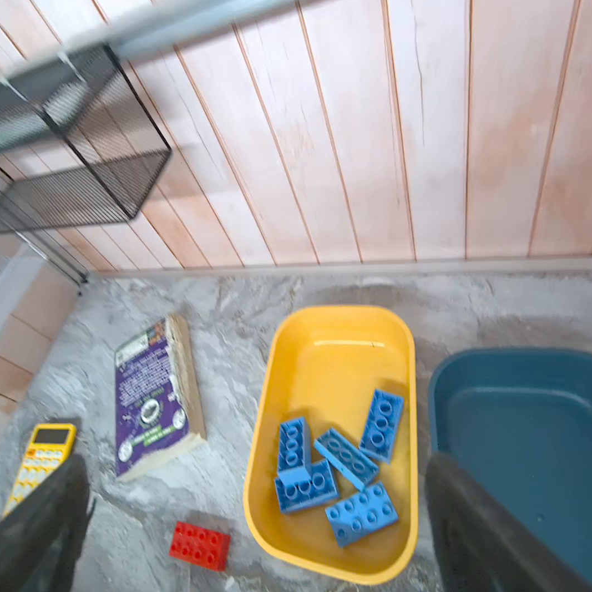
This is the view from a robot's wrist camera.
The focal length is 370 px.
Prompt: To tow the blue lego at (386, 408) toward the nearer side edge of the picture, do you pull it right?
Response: yes

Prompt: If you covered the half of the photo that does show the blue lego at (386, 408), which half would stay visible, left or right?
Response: left

